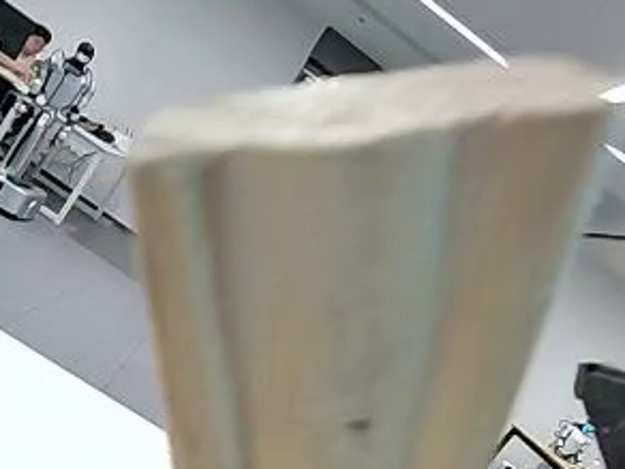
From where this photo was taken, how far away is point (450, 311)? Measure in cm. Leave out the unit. 6.7
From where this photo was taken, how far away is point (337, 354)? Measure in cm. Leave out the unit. 6.6
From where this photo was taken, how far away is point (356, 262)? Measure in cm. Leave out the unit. 6.3
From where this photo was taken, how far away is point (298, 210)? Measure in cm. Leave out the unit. 6.1
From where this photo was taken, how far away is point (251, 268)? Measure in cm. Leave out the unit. 6.3
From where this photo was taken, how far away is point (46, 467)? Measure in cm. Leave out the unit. 51.4
